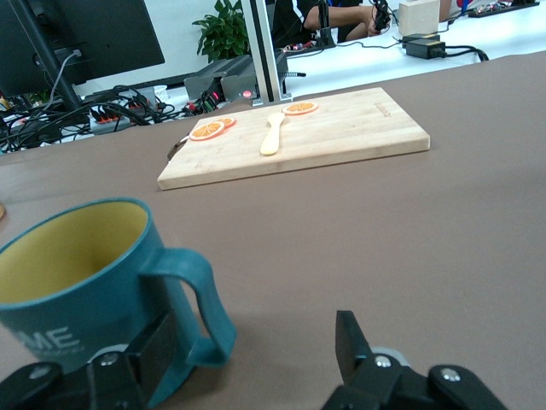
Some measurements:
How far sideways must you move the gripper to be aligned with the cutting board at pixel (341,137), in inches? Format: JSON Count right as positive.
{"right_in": 4}
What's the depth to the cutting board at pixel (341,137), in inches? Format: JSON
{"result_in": 16}
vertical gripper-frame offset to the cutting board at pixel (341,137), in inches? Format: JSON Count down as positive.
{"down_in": -5}
